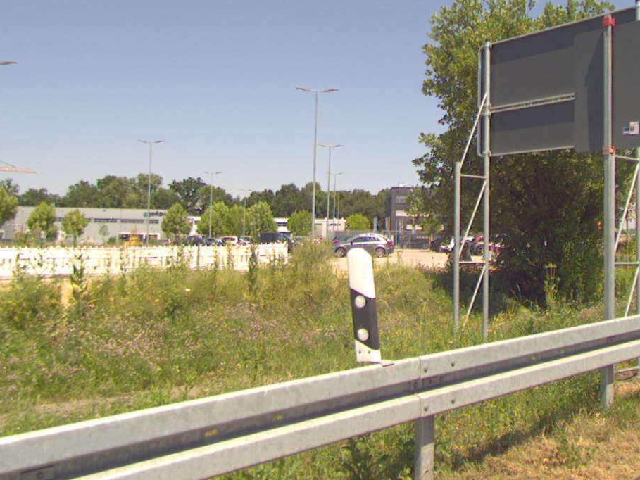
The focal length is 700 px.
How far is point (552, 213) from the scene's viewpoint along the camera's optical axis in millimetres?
18625

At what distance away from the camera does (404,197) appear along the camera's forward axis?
18181 mm

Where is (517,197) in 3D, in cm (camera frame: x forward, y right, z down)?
(1906, 548, -113)

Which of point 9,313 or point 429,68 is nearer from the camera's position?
point 9,313

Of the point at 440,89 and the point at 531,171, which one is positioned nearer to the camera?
the point at 531,171

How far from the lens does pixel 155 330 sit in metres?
12.2

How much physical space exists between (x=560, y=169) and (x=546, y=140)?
9.45 meters

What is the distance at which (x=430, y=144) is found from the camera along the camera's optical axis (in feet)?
59.8

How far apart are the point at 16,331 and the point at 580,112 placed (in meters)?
9.37

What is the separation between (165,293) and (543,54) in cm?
814

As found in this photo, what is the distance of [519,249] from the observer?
57.8 ft

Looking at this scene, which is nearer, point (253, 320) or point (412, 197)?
point (253, 320)

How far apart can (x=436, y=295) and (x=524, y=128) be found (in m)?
9.23

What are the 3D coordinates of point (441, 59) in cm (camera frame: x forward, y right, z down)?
(1689, 302, -427)

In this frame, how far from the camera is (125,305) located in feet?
41.4

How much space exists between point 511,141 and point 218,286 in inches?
302

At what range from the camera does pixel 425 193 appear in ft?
59.9

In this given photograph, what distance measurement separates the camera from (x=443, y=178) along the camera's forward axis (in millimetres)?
17735

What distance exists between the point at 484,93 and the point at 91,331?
7.42 m

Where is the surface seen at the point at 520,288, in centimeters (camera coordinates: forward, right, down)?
(1883, 547, 125)

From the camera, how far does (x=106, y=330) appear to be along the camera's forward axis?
11674mm

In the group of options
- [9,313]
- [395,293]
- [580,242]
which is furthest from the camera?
[580,242]

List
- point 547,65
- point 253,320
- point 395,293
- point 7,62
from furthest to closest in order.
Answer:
point 7,62
point 395,293
point 253,320
point 547,65
